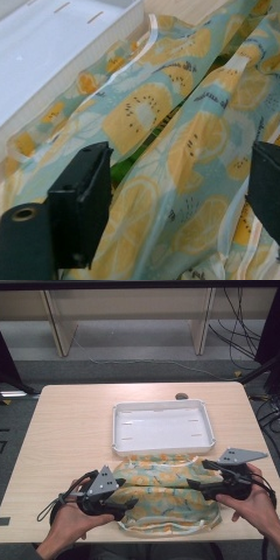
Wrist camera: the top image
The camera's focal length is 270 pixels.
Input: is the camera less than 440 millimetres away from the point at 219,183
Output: yes
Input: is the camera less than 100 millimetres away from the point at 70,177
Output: yes
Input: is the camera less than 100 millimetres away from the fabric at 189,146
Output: no
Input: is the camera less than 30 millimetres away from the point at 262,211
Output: no
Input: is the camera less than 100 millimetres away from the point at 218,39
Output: no
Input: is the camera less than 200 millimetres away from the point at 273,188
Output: yes
